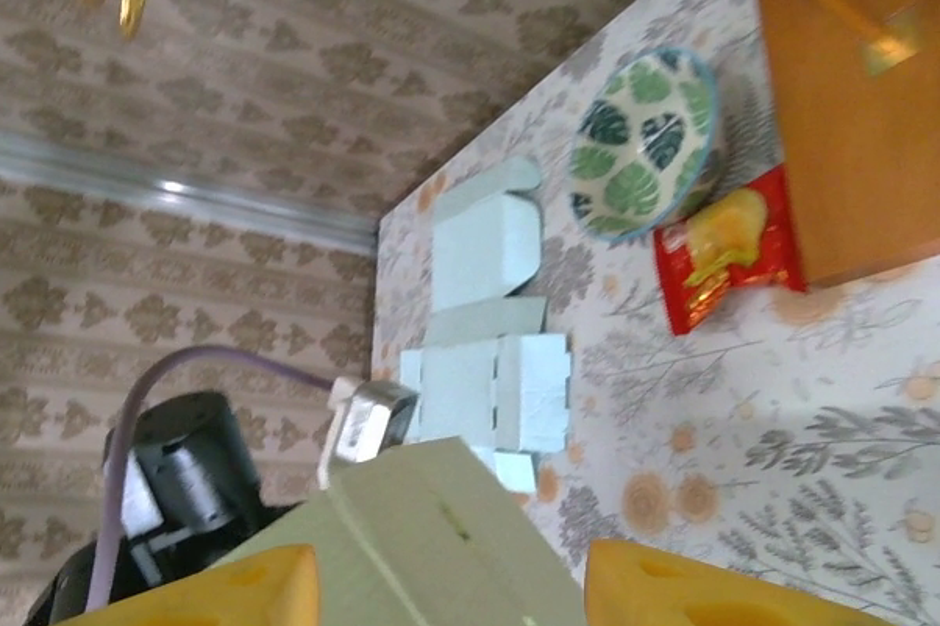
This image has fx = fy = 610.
how far is the hand from the red snack packet at the finger tips
In centimetres, please. A rough figure will do. Answer in JSON. -> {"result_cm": 31}
how far is the hand from the wooden board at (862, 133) at the finger tips
In centimetres, please. A rough figure will do. Answer in JSON. -> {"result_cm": 32}
